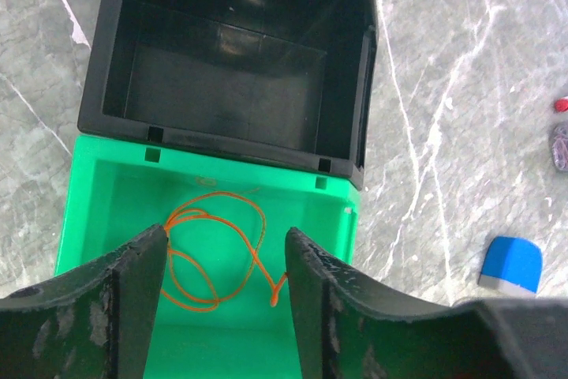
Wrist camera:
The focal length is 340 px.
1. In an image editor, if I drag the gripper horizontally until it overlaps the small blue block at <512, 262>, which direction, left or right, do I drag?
right
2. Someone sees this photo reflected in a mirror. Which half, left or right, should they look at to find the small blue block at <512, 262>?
left
